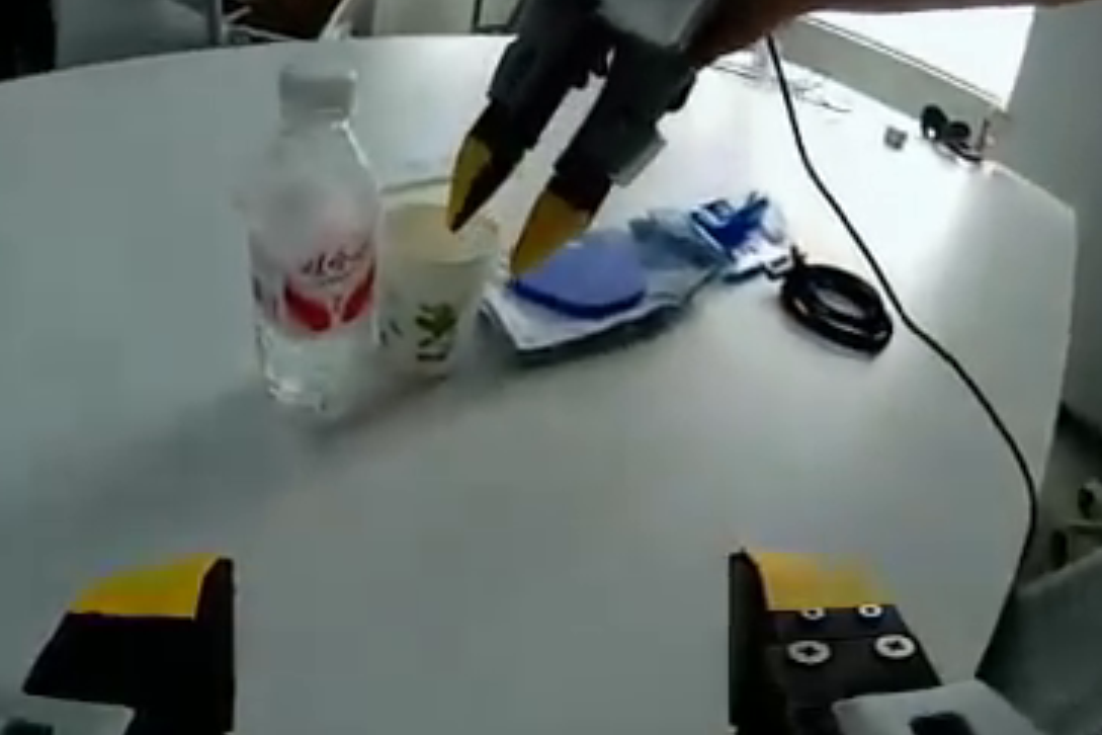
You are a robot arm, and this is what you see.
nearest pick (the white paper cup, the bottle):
The bottle.
